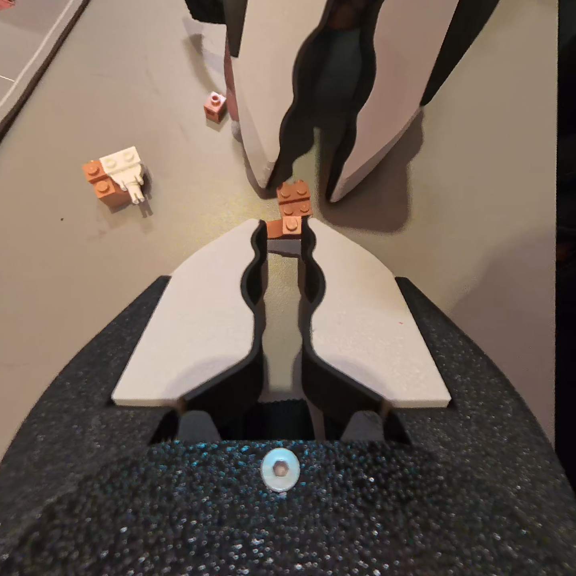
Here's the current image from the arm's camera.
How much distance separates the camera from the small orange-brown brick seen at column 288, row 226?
roughly 133mm
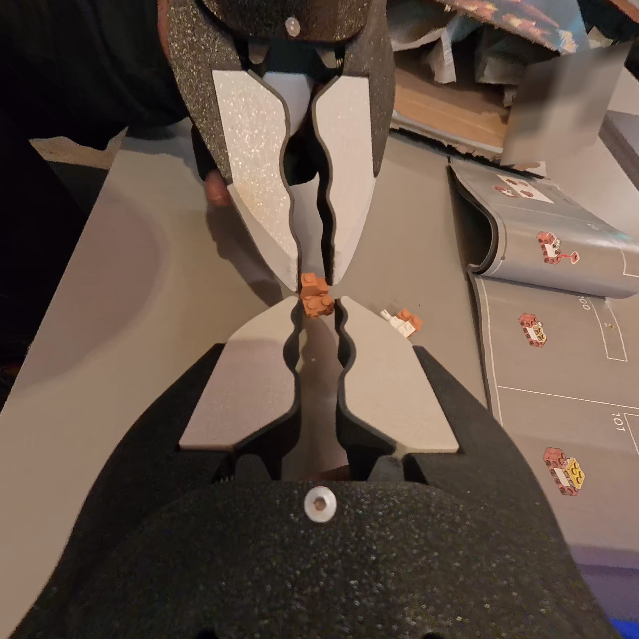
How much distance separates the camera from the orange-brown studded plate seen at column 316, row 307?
roughly 140mm
